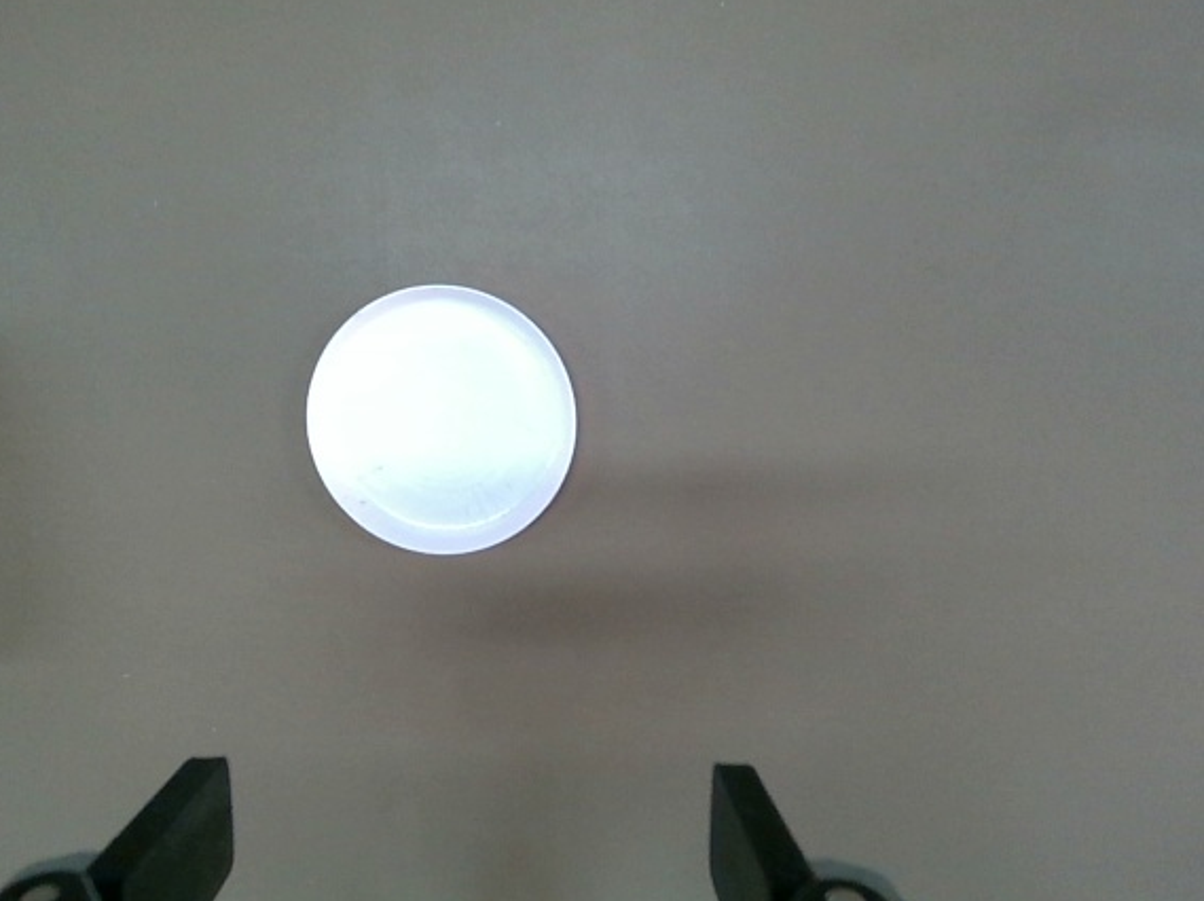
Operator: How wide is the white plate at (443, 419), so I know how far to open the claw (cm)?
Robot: Roughly 18.7 cm.
